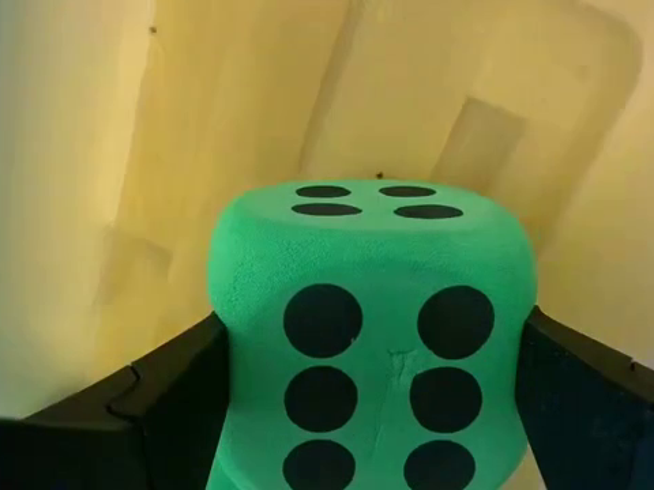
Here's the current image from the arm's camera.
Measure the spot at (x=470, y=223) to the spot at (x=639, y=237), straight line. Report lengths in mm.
99
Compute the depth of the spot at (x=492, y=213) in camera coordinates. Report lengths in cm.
10.0
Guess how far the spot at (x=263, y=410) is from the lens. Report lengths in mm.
91
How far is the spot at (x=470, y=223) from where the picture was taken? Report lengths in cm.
9.3
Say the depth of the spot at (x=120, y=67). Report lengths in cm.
16.6
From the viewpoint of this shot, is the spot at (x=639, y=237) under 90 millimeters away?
Nope
